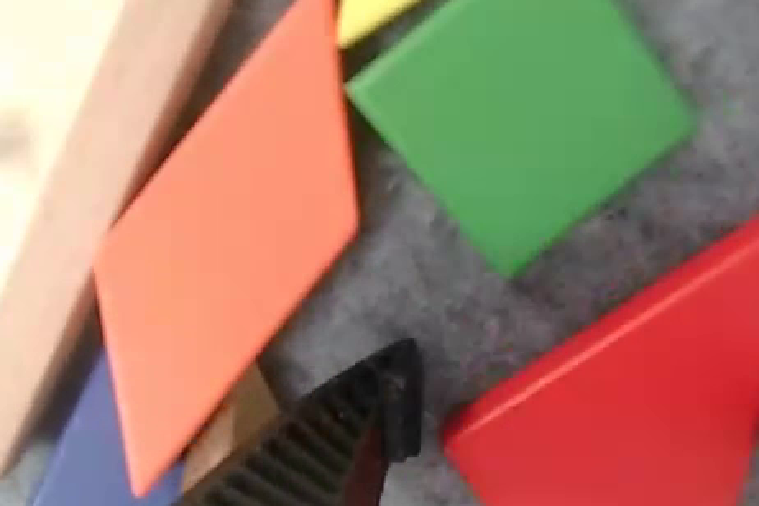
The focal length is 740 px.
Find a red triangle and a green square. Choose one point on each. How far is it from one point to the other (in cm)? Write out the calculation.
Red triangle: pixel (608, 455), depth ≈ 11.9 cm
Green square: pixel (528, 99), depth ≈ 10.1 cm
Offset in the image plane ≈ 5.5 cm
Depth offset = 11.9 - 10.1 = 1.8 cm
Straight-line distance = √(offset in the image plane² + depth offset²) = √(5.5² + 1.8²) = 5.8 cm
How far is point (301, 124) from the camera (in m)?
0.101
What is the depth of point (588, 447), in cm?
11.9
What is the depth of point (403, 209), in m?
0.115
